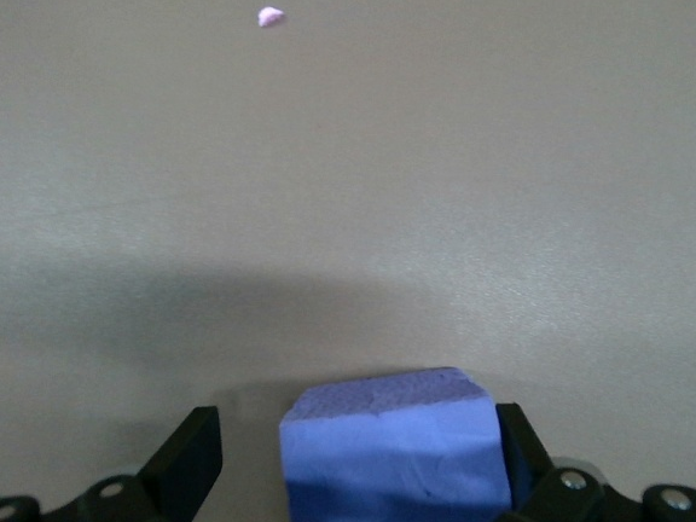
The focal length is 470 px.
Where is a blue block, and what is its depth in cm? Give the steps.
Location: (399, 451)
Edge pixels: (284, 474), (499, 443)
Size in pixels = sqrt((499 - 284)**2 + (474 - 443)**2) = 217 px
Actual size ~ 5.6 cm
Depth = focal length * actual size / size in pixels = 470 * 5.6 / 217 = 12.1 cm
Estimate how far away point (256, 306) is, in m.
0.181
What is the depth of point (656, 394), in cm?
18.3
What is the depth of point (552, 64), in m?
0.198
